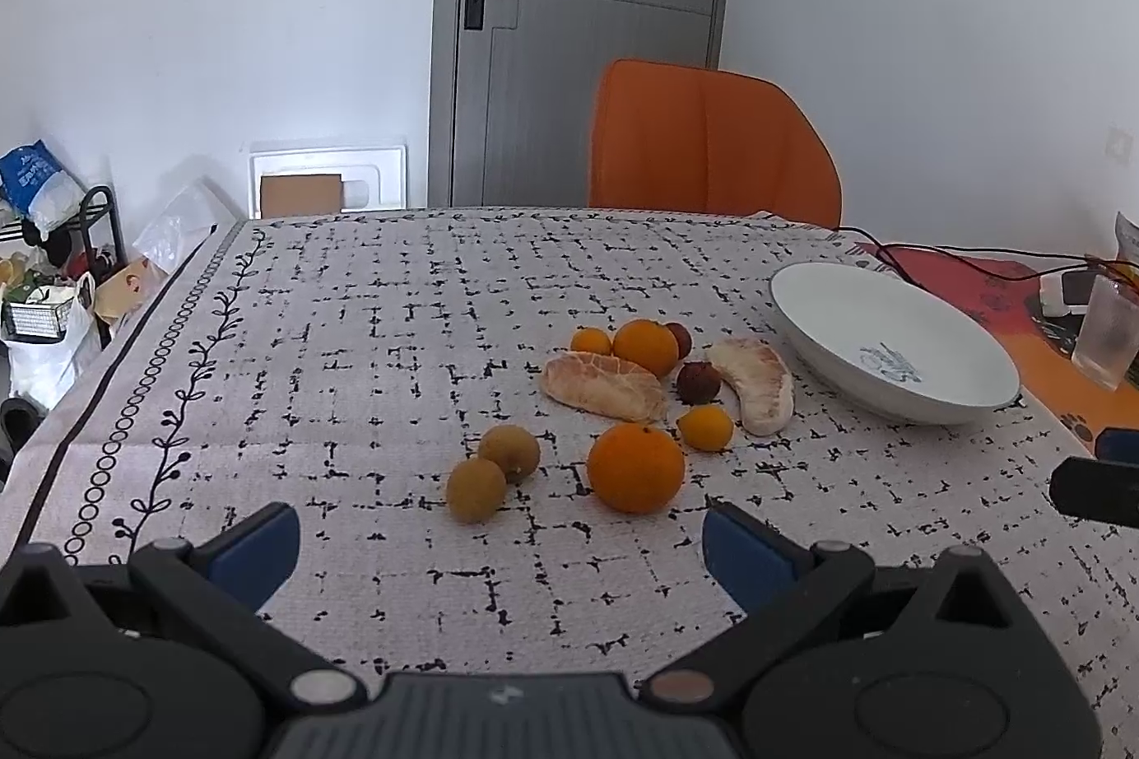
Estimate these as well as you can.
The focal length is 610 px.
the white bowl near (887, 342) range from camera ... 16 in
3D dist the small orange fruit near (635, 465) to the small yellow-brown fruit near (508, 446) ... 2 in
